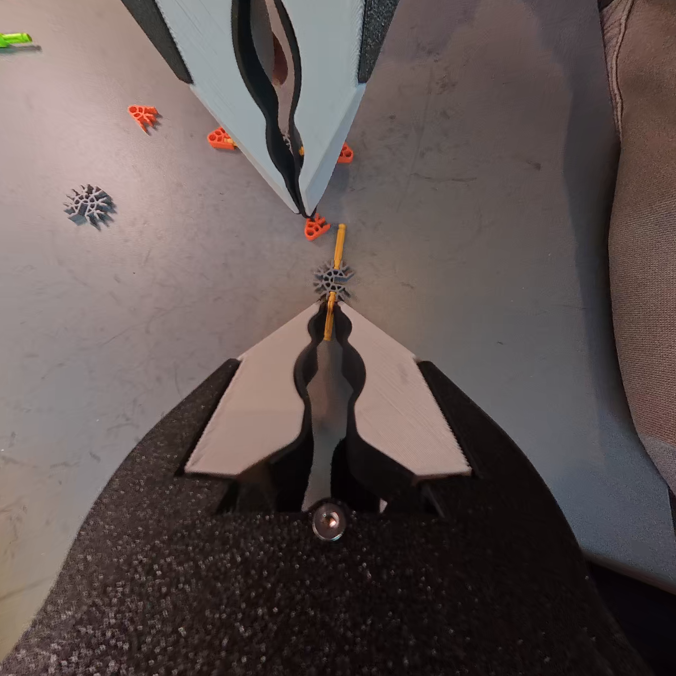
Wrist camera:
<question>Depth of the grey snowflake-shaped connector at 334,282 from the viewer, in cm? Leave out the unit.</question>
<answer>15.6</answer>
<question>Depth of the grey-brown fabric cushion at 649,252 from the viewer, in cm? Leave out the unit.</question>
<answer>12.7</answer>
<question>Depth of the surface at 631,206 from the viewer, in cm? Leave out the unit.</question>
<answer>13.7</answer>
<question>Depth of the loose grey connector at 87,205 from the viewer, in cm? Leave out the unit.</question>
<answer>15.5</answer>
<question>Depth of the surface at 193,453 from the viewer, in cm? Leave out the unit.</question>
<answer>6.8</answer>
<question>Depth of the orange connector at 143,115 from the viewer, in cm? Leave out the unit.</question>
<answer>16.1</answer>
